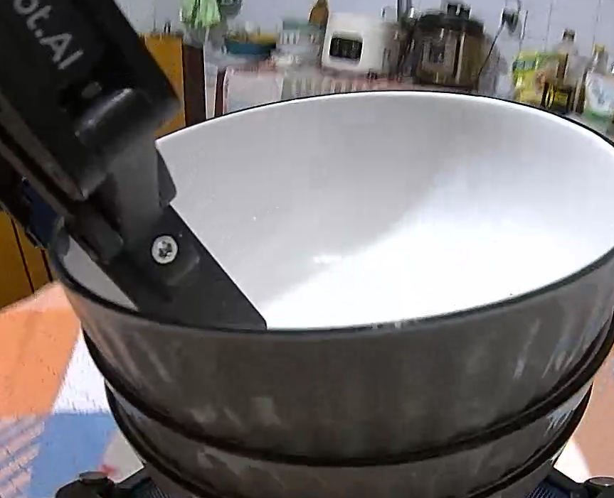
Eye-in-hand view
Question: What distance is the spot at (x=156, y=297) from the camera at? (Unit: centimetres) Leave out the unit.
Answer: 8.3

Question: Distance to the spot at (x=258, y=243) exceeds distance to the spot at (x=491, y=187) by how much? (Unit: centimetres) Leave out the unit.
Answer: 2.0

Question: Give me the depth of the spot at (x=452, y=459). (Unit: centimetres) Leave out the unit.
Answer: 6.1

